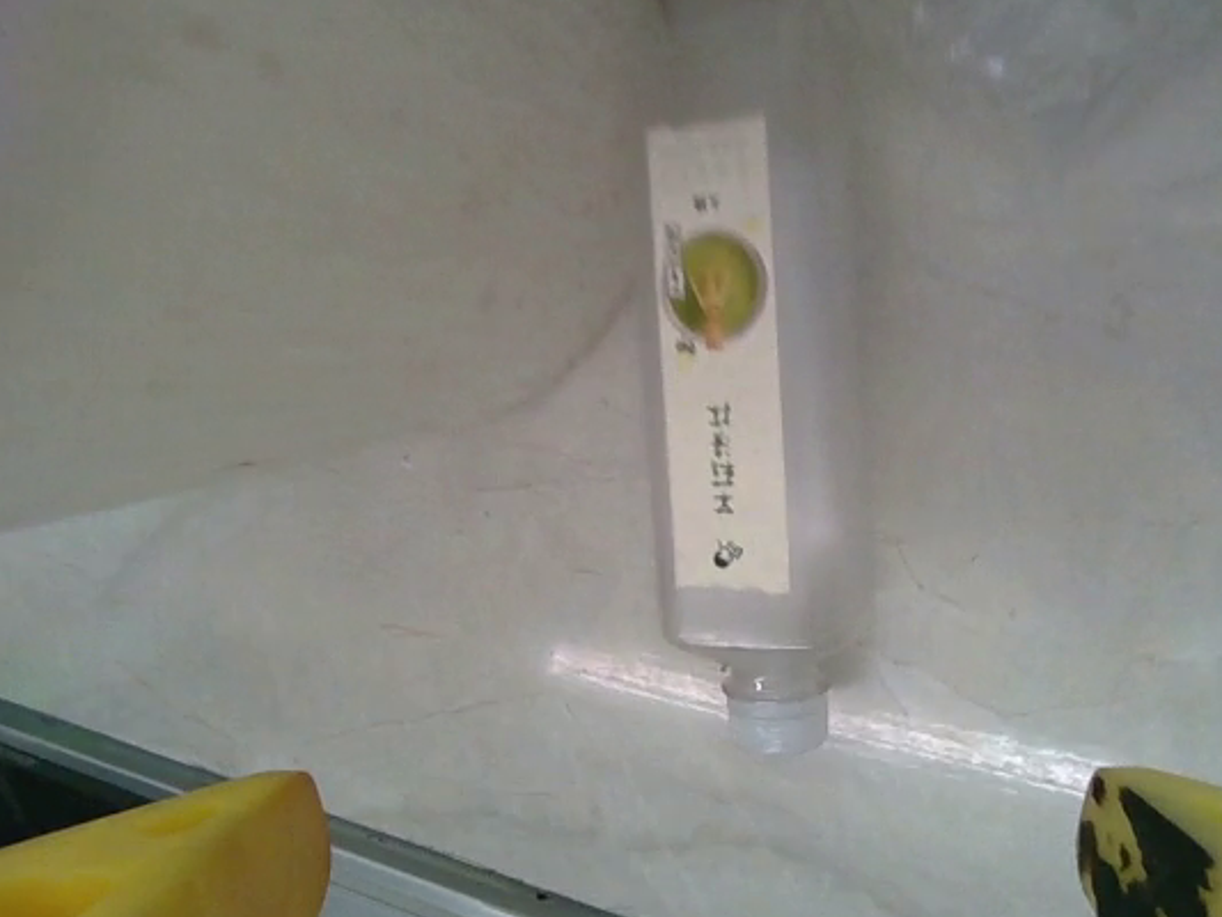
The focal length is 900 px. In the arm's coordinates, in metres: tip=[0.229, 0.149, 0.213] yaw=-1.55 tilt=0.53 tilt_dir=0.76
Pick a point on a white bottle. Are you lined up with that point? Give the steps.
White bottle: at (755, 335)
Spot straight below the gripper: (934, 545)
Offset right in the image ≈ -0.038 m
Offset up in the image ≈ 0.061 m
Image right, in the arm's axes = (cos(yaw), sin(yaw)) = (cos(-1.55), sin(-1.55)) = (0.021, -1.000)
Image up, in the arm's axes = (-sin(yaw), cos(yaw)) = (1.000, 0.021)
Move = offset right · image right + offset up · image up = -0.038 · (0.021, -1.000) + 0.061 · (1.000, 0.021) = (0.060, 0.039) m
Goal = tip + move = (0.229, 0.149) + (0.060, 0.039) = (0.289, 0.188) m
Distance to move = √(0.060² + 0.039²) = 0.072 m
Lined up (within 0.02 m)? 0.072 ≥ 0.02, so no
